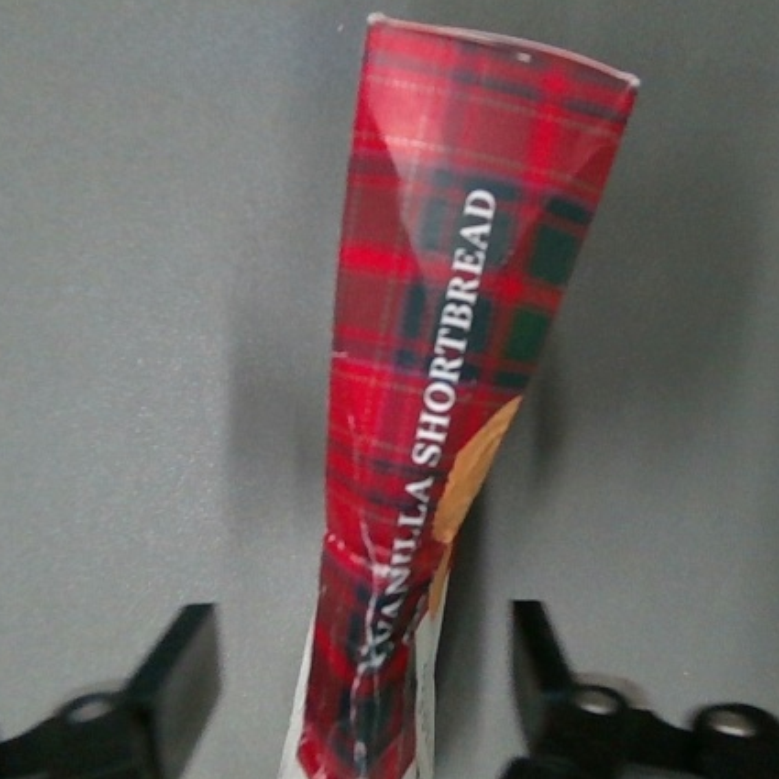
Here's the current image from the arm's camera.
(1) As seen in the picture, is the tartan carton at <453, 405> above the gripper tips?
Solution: Yes.
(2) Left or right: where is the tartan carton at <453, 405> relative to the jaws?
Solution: Looks like right.
